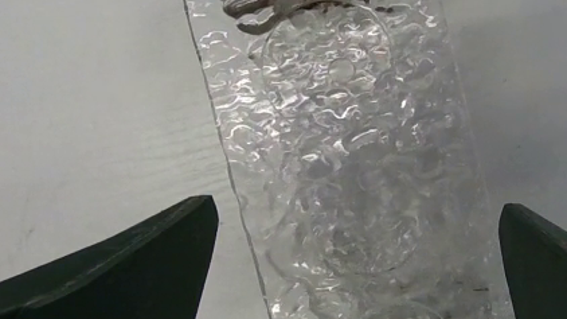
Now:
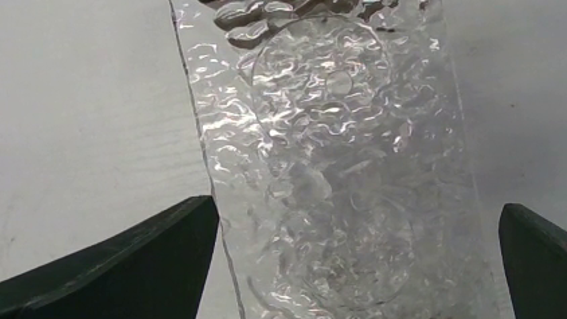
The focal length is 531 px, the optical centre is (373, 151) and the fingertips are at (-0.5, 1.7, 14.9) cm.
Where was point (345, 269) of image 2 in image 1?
[358, 240]
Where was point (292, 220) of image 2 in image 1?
[305, 194]
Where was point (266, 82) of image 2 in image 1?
[272, 73]
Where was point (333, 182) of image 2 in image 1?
[342, 157]
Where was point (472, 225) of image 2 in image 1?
[476, 189]
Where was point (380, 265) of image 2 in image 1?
[391, 235]
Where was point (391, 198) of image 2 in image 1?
[398, 169]
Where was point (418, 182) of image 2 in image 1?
[423, 149]
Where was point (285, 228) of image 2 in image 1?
[299, 201]
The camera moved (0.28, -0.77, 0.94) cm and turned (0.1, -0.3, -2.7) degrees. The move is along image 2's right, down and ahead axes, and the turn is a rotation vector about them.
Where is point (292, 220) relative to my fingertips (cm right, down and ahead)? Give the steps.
Same point in image 1: (305, 194)
Lens distortion: small
Corrected for the turn = (305, 194) rotated by (-0.1, 0.3, 2.7) degrees = (306, 192)
Disparity in y = 192 - 220 = -28 px
Pixels from centre = 192 - 151 = 41 px
Depth = (focal length · move down - pixels from centre · move ahead) / disparity = (531 · (-0.77) - 41 · 0.94) / (-28) = (-408.87 - 38.54) / (-28) = -447.41 / (-28) = 16.0 cm
Right of the camera = (x - centre x) · depth / focal length = (292 - 373) · 16.0 / 531 = -2.4 cm
Down from the camera = (y - centre y) · depth / focal length = (220 - 151) · 16.0 / 531 = 2.1 cm
From the fingertips = (right, down, depth) - fingertips = (-2.4, 2.1, 16.0) - (-0.5, 1.7, 14.9) = (-1.9, 0.4, 1.1) cm
Between the fingers? maybe
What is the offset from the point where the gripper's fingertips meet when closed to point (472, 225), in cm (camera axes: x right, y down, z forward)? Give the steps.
Same point in image 1: (476, 189)
Lens distortion: small
Corrected for the turn = (476, 189) rotated by (-0.1, 0.3, 2.7) degrees = (477, 195)
Disparity in y = 195 - 225 = -30 px
Pixels from centre = 195 - 151 = 44 px
Depth = (focal length · move down - pixels from centre · move ahead) / disparity = (531 · (-0.77) - 44 · 0.94) / (-30) = (-408.87 - 41.36) / (-30) = -450.23 / (-30) = 15.0 cm
Right of the camera = (x - centre x) · depth / focal length = (472 - 373) · 15.0 / 531 = 2.8 cm
Down from the camera = (y - centre y) · depth / focal length = (225 - 151) · 15.0 / 531 = 2.1 cm
From the fingertips = (right, down, depth) - fingertips = (2.8, 2.1, 15.0) - (-0.5, 1.7, 14.9) = (3.3, 0.4, 0.1) cm
Between the fingers? maybe
